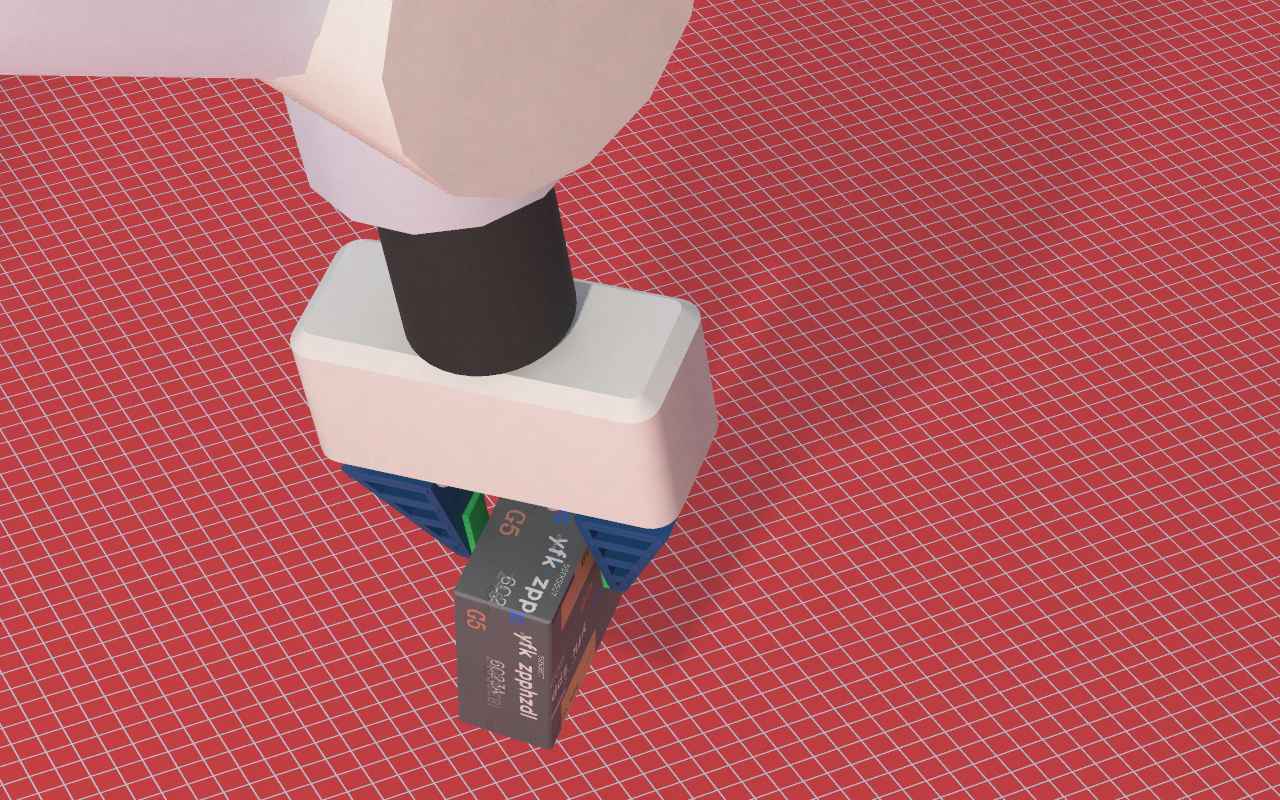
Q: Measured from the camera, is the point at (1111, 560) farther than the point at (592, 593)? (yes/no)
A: yes
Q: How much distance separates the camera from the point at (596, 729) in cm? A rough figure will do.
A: 116
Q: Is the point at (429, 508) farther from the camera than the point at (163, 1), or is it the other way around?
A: point at (429, 508)
